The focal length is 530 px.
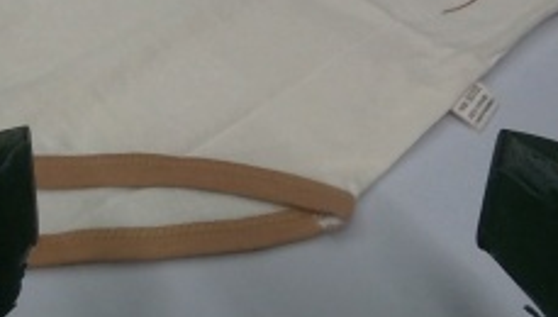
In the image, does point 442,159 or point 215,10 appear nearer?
point 442,159

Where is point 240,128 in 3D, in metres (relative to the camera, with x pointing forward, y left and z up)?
(0.182, 0.014, 0.011)

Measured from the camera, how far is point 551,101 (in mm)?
210

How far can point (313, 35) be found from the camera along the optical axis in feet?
0.717

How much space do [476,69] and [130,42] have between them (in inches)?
5.33

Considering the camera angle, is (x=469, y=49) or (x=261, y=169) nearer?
(x=261, y=169)

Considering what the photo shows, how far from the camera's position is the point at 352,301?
0.149 metres

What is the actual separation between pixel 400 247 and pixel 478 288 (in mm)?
22

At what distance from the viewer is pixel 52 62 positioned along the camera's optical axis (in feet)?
0.632

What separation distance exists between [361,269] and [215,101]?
77 mm

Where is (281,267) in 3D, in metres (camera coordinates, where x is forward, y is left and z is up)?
(0.152, 0.000, -0.030)

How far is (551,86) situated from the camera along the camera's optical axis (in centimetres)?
21.6

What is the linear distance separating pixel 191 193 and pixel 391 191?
0.206ft

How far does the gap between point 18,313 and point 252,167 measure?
3.16 inches

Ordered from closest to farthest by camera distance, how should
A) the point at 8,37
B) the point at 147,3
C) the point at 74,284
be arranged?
1. the point at 74,284
2. the point at 8,37
3. the point at 147,3

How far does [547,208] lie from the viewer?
0.084m

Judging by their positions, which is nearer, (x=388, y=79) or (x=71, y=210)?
(x=71, y=210)

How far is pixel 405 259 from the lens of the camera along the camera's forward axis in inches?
6.27

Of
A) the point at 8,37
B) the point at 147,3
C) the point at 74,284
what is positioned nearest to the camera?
the point at 74,284

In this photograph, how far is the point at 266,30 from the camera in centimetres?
21.8

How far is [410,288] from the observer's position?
0.504 feet

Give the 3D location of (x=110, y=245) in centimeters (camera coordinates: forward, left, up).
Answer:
(14.8, 4.8, -2.5)

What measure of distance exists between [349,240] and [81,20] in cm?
13.9
